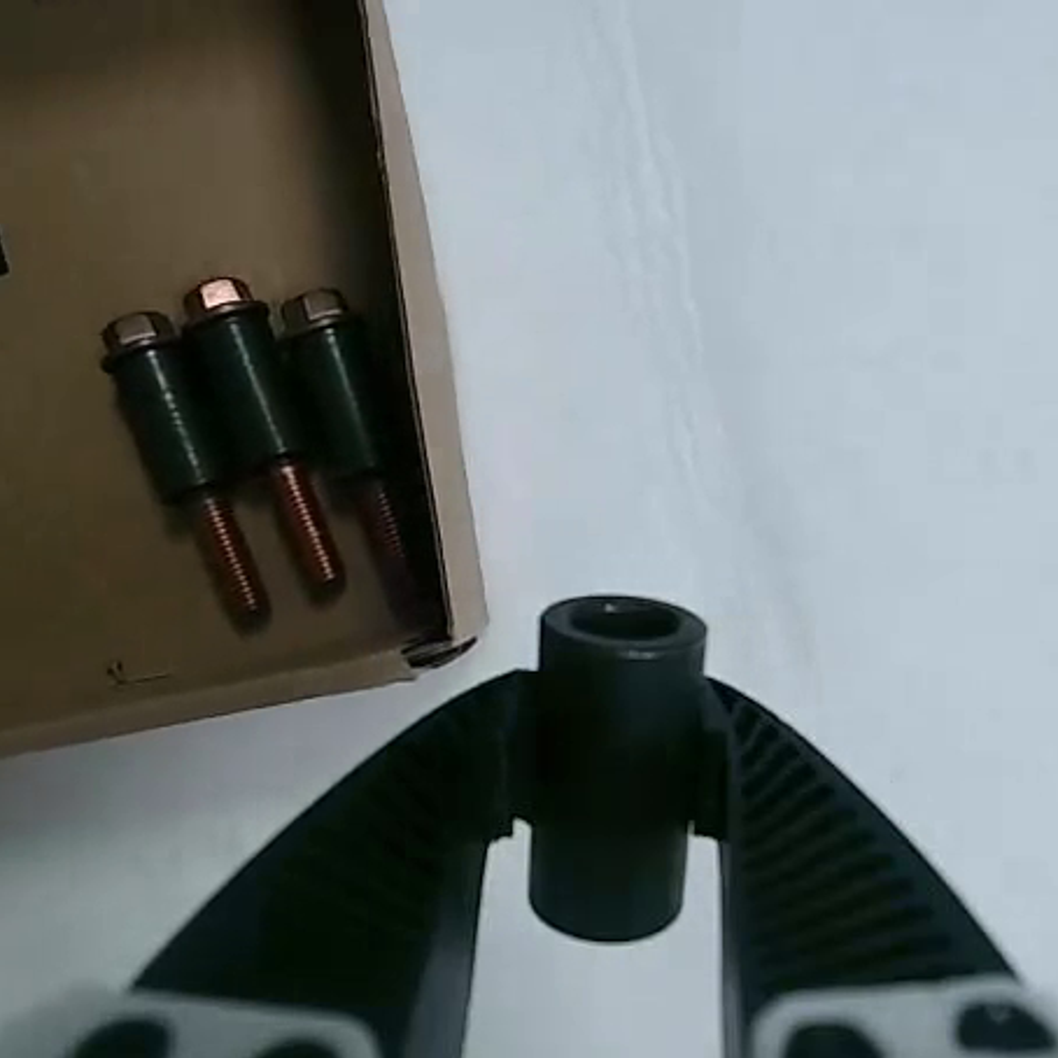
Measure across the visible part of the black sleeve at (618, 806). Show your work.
Physical span ≈ 4.5 cm
Endpoints: (618, 597), (618, 942)
Span in pixels = 942 - 597 = 345 px
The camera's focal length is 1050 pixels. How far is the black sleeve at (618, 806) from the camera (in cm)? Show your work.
Distance = focal length · physical span / span in pixels = 1050 · 4.5 / 345 = 13.7 cm
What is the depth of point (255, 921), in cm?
9.0
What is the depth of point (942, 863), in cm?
24.6
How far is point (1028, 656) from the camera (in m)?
0.246
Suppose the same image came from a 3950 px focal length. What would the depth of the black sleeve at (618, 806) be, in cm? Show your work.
Distance = focal length · physical span / span in pixels = 3950 · 4.5 / 345 = 51.5 cm
